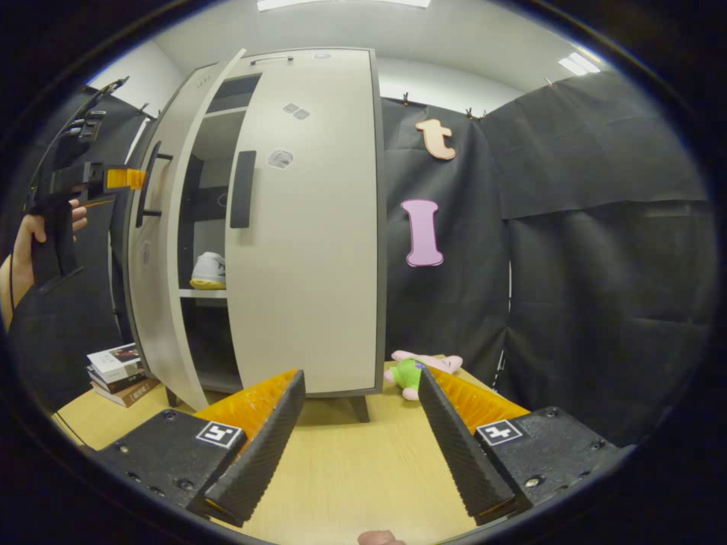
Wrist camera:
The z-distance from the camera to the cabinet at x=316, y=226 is 365 millimetres.
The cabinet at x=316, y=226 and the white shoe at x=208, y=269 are 209 millimetres apart.
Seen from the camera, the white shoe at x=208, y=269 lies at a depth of 360 millimetres.
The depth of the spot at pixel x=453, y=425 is 78 millimetres.
